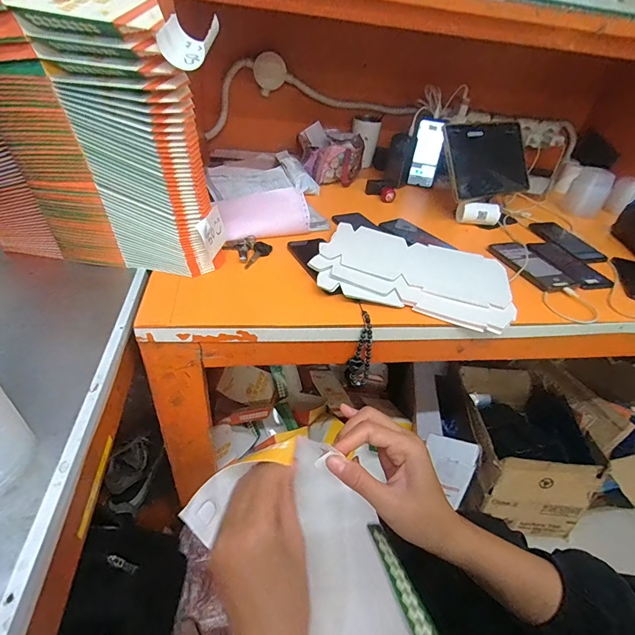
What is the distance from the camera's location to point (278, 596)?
23.0 centimetres

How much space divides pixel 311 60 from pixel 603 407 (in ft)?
4.360

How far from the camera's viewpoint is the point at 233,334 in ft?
1.686

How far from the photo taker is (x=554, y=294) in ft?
2.191

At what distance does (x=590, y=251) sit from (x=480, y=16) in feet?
1.673

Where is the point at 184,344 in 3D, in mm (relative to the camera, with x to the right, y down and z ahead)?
(-184, 37, 516)

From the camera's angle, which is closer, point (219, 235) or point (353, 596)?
point (353, 596)

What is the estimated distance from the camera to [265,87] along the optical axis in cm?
99.5

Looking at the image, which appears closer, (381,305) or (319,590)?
(319,590)

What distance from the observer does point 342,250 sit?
27.95 inches

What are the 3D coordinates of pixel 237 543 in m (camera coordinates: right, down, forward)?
(-0.048, 0.135, 0.225)

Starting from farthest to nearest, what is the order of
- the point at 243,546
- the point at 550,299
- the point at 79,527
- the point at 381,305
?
1. the point at 550,299
2. the point at 381,305
3. the point at 79,527
4. the point at 243,546

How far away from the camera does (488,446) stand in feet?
2.982

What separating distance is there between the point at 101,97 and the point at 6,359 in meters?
0.322

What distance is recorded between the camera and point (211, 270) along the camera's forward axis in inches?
23.81

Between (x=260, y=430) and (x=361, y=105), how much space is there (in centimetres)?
94.9

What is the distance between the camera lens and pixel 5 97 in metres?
0.436

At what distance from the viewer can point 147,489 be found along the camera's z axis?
3.326 feet

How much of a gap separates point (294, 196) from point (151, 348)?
40.3cm

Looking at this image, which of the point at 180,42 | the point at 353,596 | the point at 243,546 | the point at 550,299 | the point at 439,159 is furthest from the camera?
the point at 439,159

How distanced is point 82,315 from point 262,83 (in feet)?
2.600

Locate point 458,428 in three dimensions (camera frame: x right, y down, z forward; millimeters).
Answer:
(413, 324, 1109)
